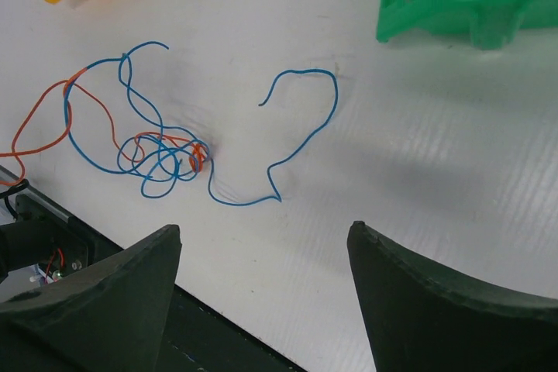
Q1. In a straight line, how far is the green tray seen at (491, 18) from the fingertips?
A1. Roughly 13.0 centimetres.

